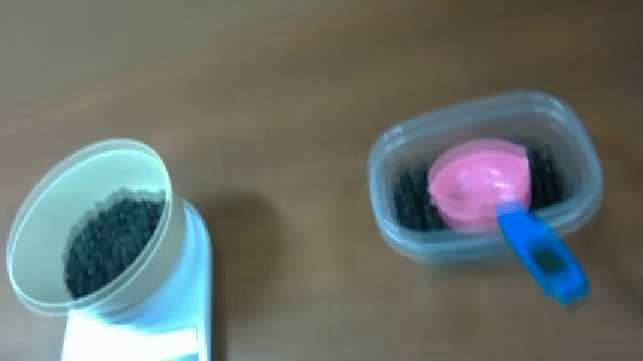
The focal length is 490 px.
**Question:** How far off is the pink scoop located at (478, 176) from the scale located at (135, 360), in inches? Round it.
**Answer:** 13 inches

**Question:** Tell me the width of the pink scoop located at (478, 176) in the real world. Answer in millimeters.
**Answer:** 73 millimeters

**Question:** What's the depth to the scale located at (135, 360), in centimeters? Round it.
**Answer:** 44 centimeters

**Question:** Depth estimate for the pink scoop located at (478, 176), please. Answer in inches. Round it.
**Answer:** 15 inches

